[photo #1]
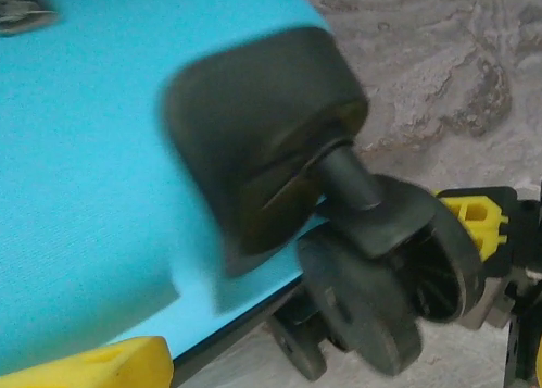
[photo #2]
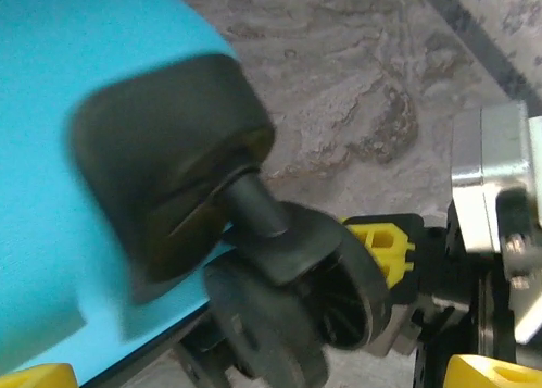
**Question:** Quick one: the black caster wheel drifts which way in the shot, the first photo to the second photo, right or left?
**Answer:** Left.

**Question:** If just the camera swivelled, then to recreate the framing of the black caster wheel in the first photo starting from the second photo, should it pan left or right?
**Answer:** Left.

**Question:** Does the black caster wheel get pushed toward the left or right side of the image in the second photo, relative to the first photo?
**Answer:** Left.

